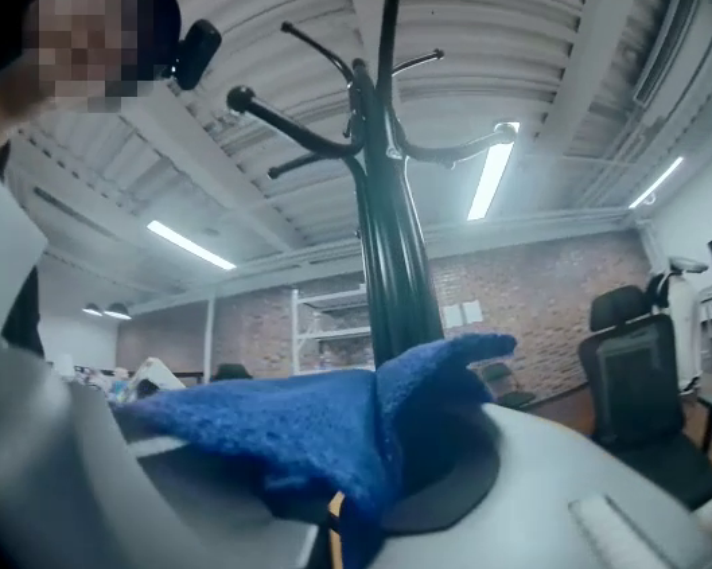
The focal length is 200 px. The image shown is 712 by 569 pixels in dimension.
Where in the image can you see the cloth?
(334, 436)

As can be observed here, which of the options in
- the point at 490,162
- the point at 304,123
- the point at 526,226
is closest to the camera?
the point at 490,162

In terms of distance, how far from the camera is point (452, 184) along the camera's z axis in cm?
221.7

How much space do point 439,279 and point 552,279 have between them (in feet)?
6.096

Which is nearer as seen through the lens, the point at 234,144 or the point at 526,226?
the point at 234,144

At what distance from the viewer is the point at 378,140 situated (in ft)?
0.522

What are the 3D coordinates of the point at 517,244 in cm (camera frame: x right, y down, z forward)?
(251.7, -63.1, 257.8)

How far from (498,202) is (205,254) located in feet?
13.173

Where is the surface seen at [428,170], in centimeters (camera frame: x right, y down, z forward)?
(79.7, -129.6, 200.7)

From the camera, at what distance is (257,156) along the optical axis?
1.746 metres

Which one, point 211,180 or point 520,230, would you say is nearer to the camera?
point 211,180

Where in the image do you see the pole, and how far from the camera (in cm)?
(396,262), 12.7 cm

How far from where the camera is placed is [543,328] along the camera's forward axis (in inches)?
85.48

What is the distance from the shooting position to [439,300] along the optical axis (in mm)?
2682

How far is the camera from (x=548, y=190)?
2.113 meters

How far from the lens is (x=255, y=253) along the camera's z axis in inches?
133.74

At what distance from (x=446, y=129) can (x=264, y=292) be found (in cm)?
347.4

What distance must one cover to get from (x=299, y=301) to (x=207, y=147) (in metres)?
1.888

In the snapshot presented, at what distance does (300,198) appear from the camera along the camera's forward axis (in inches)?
94.44
